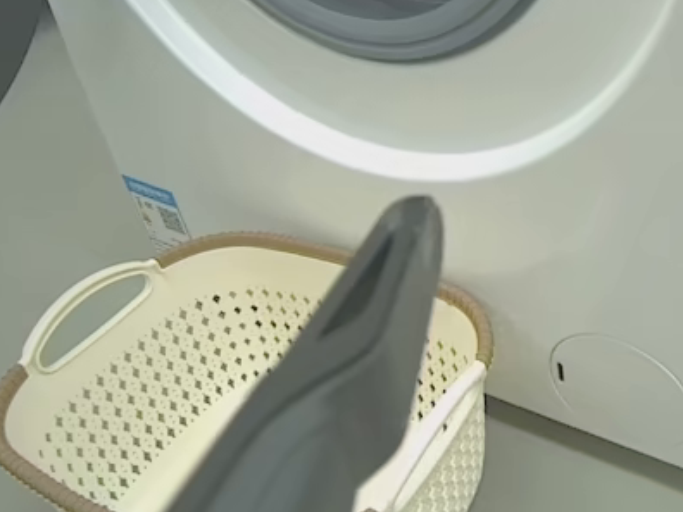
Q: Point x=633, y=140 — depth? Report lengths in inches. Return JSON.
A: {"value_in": 17.3}
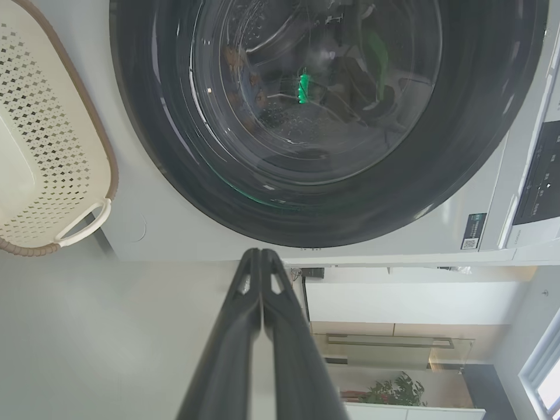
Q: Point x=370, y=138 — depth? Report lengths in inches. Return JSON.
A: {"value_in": 15.1}
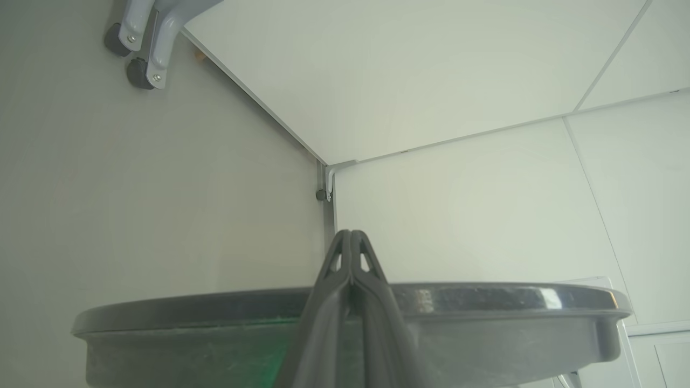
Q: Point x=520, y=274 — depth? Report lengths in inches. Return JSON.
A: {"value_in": 33.4}
